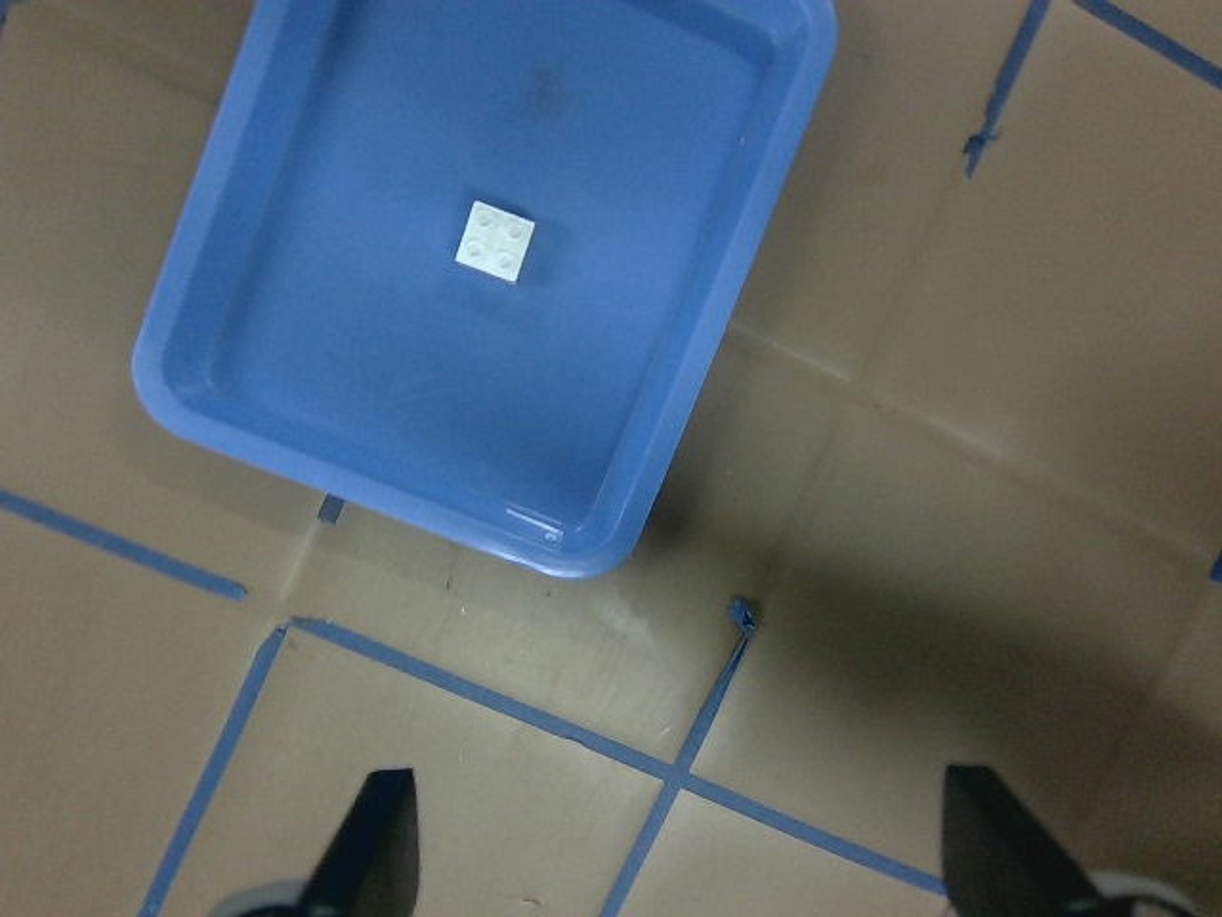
width of the white block?

Best guess: 34 mm.

What distance separates the white block from the camera?

About 466 mm.

